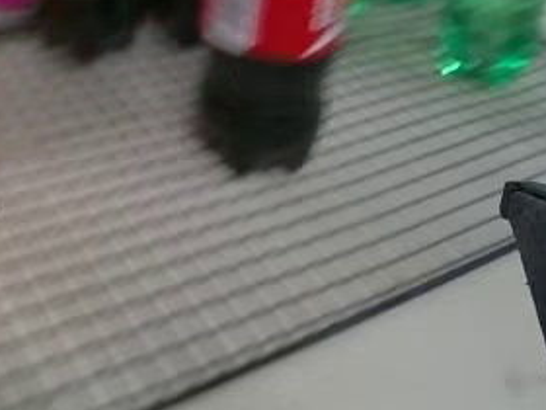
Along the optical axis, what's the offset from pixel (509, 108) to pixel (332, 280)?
That's about -13.3 cm.

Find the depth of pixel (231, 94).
Roughly 32.4 cm.

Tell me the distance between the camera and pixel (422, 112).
Around 41.8 cm.

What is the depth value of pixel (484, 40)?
Somewhere near 42.8 cm.

